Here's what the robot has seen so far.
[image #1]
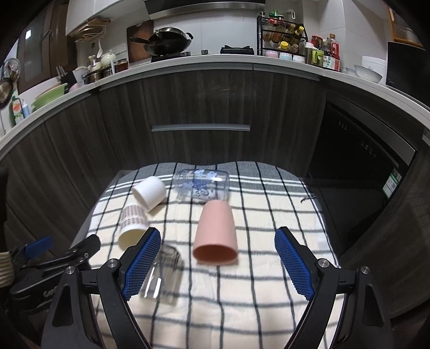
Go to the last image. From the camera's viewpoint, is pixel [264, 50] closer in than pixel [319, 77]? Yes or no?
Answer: No.
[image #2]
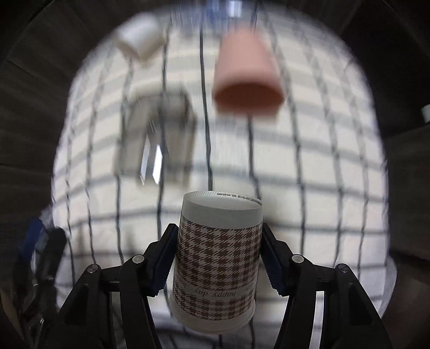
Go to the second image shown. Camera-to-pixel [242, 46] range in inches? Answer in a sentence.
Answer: It's roughly 5.1in from the lens.
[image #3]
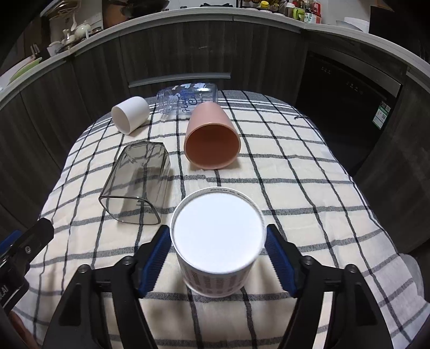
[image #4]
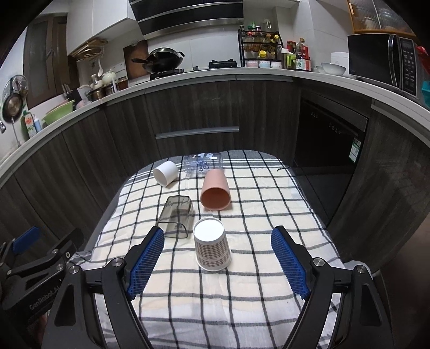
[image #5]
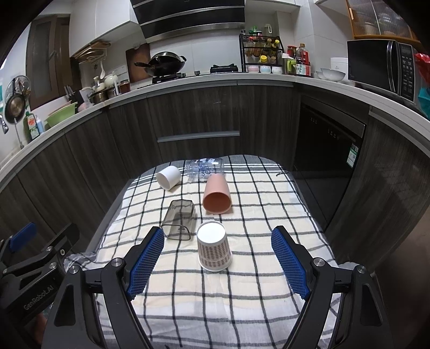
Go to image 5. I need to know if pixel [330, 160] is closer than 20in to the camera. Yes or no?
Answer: No.
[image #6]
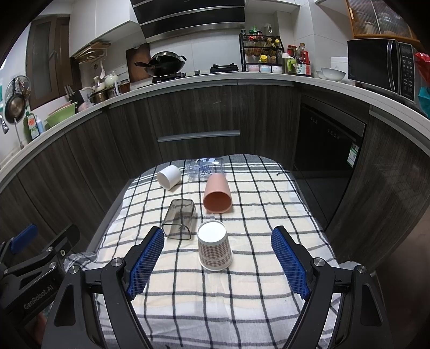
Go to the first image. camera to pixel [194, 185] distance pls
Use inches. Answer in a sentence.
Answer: It's roughly 13.9in from the lens.
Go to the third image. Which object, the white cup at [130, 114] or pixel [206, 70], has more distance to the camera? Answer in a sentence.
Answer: Pixel [206, 70] is farther.
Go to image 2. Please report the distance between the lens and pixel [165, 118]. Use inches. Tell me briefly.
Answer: About 7.7in.
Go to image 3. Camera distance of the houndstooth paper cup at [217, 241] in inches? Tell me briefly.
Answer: 3.2in, roughly.
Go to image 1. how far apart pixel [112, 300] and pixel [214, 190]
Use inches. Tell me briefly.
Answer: Best guess: 12.0in.
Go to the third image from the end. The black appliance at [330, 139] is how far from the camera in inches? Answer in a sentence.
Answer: I'd estimate 23.8in.
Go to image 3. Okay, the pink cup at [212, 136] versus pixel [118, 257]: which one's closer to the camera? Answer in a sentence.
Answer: The nearer one is pixel [118, 257].
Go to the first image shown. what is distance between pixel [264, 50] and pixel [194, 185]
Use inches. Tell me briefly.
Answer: Around 40.9in.
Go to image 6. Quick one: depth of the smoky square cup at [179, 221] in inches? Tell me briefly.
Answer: 16.8in or so.
